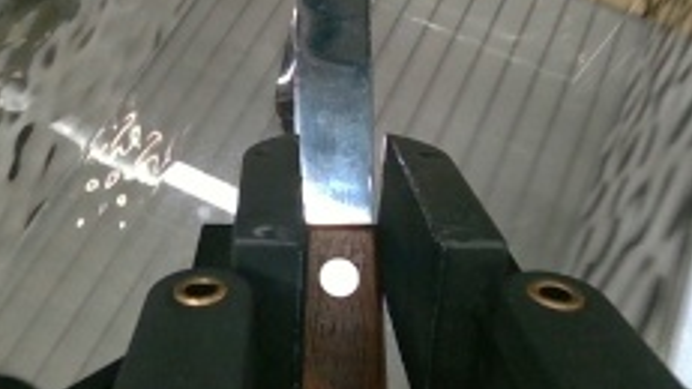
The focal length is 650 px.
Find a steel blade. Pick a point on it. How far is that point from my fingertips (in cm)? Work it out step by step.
Where the fingertips would meet: pixel (326, 191), depth ≈ 11.2 cm
Steel blade: pixel (331, 40), depth ≈ 10.1 cm
Forward = object depth - fingertip depth = 10.1 - 11.2 = -1.1 cm
Right of the fingertips ≈ 0.0 cm
Down from the fingertips ≈ -2.4 cm
Total distance = √(forward² + right² + down²) = √((-1.1)² + 0.0² + (-2.4)²) = 2.6 cm
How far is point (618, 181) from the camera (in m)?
0.184
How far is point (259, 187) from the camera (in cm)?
8.7
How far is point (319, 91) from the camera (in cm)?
9.7
